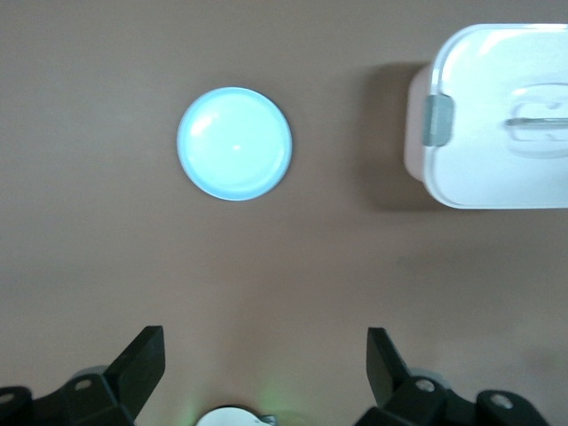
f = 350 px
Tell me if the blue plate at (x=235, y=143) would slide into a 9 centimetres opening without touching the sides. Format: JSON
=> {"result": false}
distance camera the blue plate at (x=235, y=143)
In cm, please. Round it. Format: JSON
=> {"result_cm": 58}
